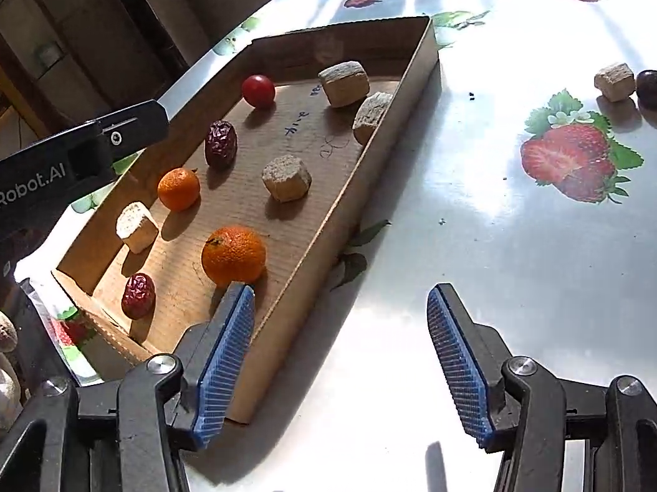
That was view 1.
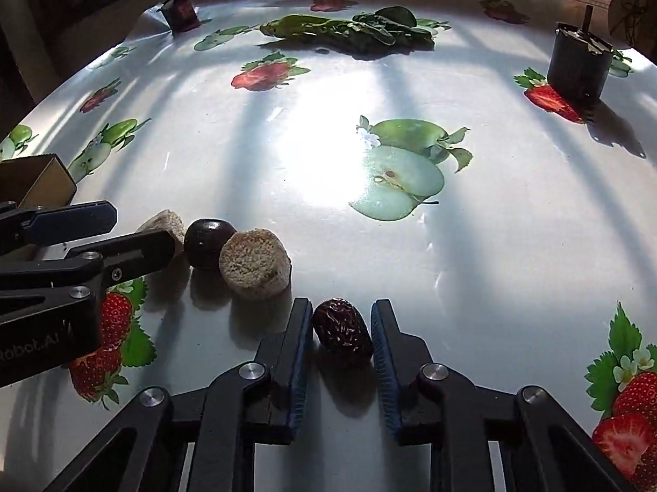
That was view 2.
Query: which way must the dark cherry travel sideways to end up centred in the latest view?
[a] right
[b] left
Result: a
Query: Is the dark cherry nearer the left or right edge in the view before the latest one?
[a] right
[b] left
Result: a
